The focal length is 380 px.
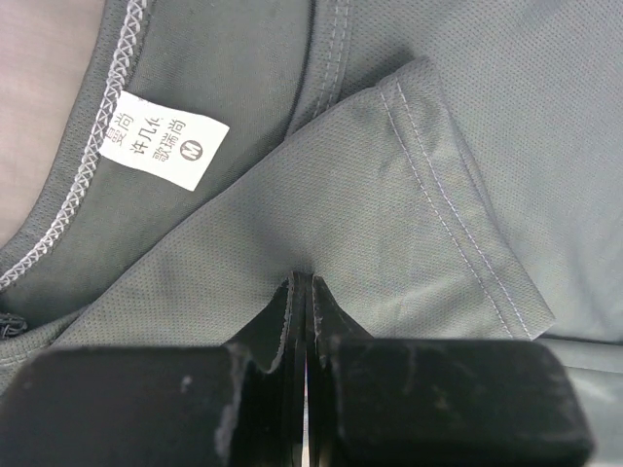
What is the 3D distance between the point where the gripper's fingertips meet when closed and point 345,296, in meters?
0.02

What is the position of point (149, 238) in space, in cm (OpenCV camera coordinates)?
(-5.6, 0.1, 13.2)

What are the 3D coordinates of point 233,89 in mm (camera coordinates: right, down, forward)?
(-24, -45, 117)

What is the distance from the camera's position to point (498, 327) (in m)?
0.16

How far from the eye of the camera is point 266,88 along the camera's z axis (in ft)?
0.39

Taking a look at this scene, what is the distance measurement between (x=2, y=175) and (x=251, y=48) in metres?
0.08

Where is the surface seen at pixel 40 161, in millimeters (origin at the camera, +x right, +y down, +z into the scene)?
(-80, -22, 111)

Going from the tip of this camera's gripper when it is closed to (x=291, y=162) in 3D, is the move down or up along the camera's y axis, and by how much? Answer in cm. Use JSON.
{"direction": "up", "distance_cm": 4.2}

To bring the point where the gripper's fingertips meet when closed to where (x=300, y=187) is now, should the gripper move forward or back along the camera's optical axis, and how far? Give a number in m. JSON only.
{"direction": "back", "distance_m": 0.021}

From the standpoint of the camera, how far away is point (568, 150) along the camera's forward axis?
0.16 metres

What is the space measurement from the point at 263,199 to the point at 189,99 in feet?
0.12

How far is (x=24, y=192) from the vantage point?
11.4cm

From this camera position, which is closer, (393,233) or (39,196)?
(39,196)

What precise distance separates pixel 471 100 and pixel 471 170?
0.99 inches

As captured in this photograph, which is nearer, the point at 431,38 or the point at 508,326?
the point at 431,38

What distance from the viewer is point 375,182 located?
0.13 m

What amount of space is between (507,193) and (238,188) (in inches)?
4.42

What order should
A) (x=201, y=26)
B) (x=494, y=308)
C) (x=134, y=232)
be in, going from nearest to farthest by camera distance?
(x=201, y=26)
(x=134, y=232)
(x=494, y=308)

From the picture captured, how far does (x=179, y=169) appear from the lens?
120 mm

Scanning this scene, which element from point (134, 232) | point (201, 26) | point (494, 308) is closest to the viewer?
point (201, 26)

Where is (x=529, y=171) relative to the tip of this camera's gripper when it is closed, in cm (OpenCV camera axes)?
(9.4, -4.5, 1.0)

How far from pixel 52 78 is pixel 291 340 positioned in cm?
9.5

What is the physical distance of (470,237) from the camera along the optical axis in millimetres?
147

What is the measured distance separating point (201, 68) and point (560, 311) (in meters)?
0.21

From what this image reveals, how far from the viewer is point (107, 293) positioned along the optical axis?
128 mm

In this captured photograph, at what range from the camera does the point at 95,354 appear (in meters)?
0.03

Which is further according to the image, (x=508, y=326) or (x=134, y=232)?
(x=508, y=326)
